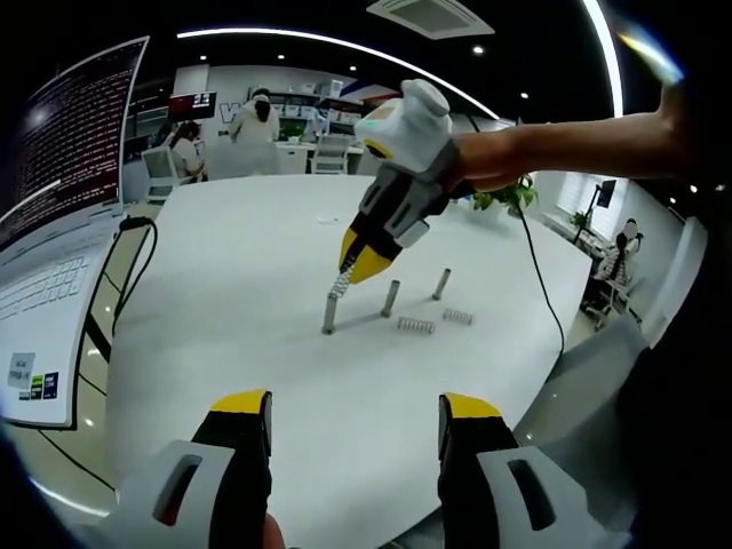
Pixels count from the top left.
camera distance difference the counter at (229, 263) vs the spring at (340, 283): 12.1 centimetres
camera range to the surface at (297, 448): 17.9 centimetres
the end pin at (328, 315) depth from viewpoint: 28.6 centimetres
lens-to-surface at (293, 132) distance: 302.7 centimetres
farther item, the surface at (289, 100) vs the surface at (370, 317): the surface at (289, 100)
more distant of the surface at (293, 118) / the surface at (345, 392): the surface at (293, 118)
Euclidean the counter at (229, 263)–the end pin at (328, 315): 23.3 centimetres
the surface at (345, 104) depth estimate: 458.4 centimetres
